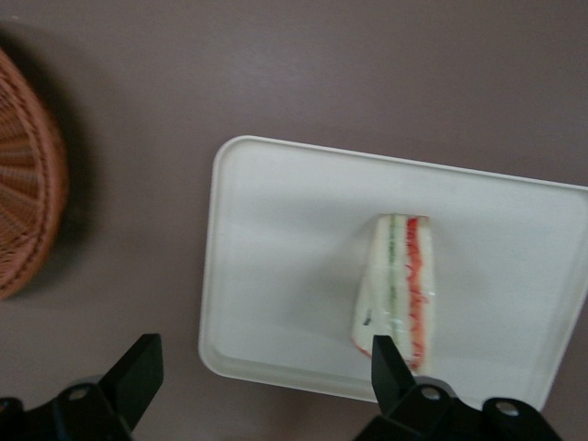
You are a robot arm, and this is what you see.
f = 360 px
Compute the lateral displacement of the reddish-brown wicker basket at (28, 184) from the center of the fingertips. I need it in inches. Roughly is fine. Use signs: + is left.
10

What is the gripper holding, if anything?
Nothing

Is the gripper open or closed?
Open

Point the gripper at the reddish-brown wicker basket at (28, 184): going by the camera picture, up or down?
up

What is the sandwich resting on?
A white tray

Along the approach direction, how far must the gripper still advance to reach the cream tray at (277, 266)? I need it in inches. Roughly is fine.
8

